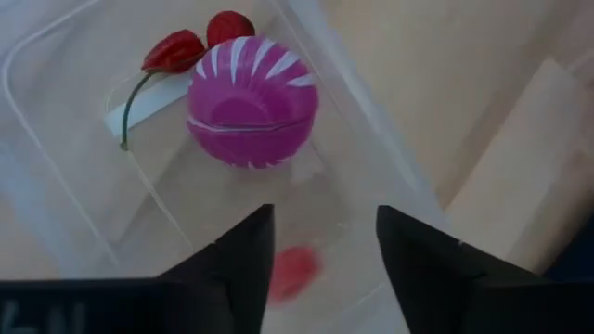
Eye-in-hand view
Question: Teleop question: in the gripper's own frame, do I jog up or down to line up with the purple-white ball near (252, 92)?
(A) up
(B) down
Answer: (A) up

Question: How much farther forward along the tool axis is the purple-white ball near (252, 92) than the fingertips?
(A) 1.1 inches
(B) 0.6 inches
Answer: (B) 0.6 inches

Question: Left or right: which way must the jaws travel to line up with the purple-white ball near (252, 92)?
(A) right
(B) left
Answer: (B) left

